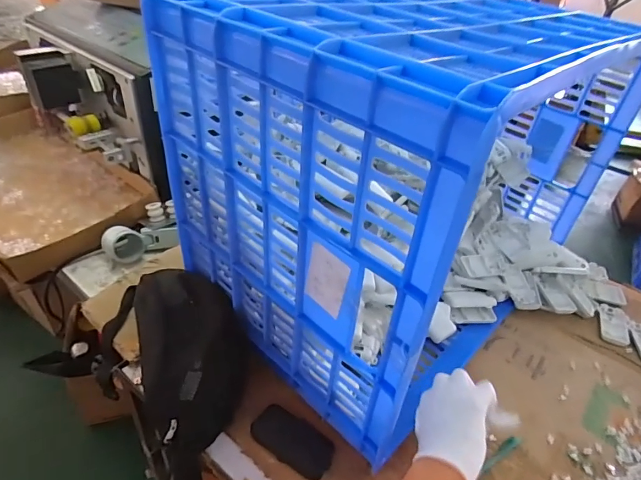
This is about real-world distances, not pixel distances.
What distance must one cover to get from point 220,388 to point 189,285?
162mm

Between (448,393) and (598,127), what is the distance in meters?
0.54

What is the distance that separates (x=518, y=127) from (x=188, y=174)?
0.62 metres

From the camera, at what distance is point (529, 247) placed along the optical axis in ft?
2.45

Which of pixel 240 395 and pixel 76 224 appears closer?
pixel 240 395

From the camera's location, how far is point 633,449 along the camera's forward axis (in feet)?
1.77

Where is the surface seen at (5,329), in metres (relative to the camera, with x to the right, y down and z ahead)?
(-1.016, 0.293, 1.397)

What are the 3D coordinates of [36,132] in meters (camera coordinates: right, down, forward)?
(-0.695, -0.262, 1.071)

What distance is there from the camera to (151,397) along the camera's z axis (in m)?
0.53

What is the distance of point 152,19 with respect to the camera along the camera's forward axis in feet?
1.49

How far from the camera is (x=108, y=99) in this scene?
2.645 ft

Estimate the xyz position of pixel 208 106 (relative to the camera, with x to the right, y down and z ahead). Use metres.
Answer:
(-0.120, -0.144, 0.466)

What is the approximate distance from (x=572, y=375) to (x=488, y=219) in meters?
0.31

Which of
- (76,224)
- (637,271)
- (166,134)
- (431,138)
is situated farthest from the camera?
(637,271)

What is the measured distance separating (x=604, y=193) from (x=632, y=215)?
0.39 m

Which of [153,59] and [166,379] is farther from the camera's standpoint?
[166,379]

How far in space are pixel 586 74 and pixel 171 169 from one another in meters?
0.68

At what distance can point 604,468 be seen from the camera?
1.699 ft

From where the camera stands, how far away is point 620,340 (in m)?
0.69

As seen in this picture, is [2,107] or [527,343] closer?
[527,343]

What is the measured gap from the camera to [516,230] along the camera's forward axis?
0.79 meters

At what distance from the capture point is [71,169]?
3.073ft

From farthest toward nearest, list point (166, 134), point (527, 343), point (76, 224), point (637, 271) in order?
point (637, 271) > point (76, 224) > point (527, 343) > point (166, 134)
